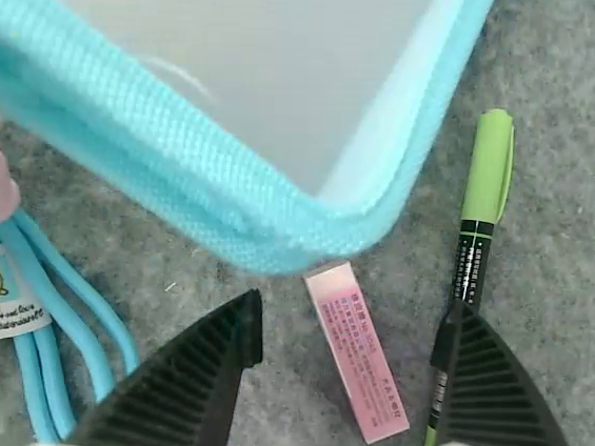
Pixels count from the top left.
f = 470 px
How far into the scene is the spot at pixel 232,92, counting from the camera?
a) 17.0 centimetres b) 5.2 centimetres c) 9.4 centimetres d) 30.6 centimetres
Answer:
a)
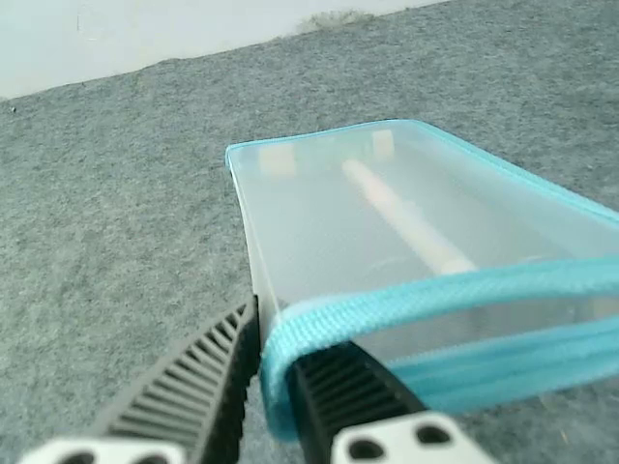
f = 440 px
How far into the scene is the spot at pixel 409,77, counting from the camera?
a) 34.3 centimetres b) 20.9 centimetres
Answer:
a)
